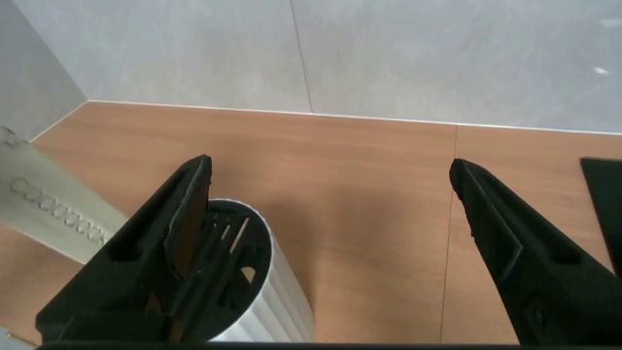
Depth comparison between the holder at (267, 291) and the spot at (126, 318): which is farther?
The holder at (267, 291) is deeper.
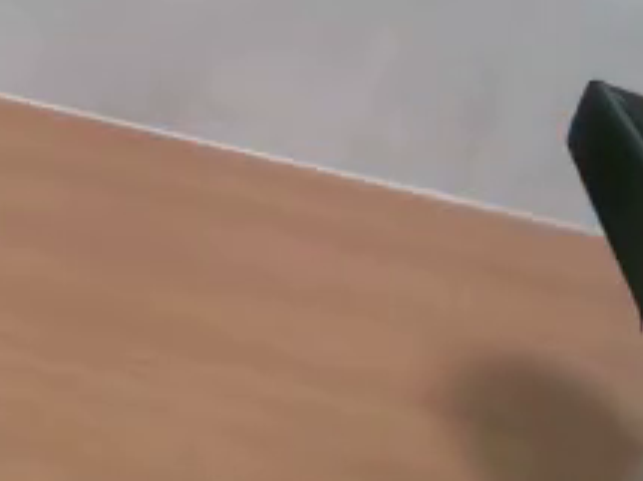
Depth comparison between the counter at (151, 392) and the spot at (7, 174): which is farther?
The spot at (7, 174) is deeper.
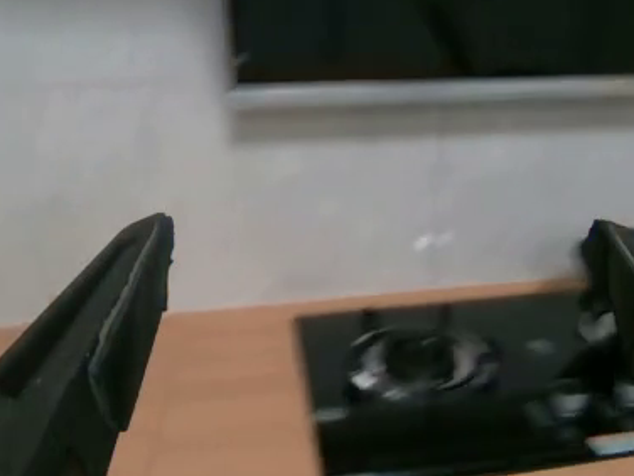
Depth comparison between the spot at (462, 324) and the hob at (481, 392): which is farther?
The spot at (462, 324) is deeper.
